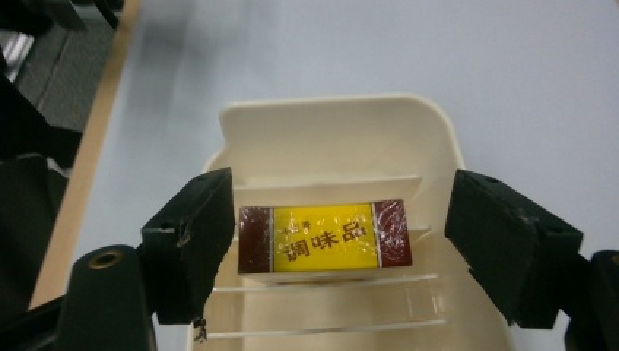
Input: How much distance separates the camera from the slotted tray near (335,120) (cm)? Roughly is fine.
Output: Its depth is about 18 centimeters.
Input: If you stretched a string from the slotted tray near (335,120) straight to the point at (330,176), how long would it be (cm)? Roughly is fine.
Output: That's roughly 6 centimeters.
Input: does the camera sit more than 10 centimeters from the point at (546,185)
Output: yes
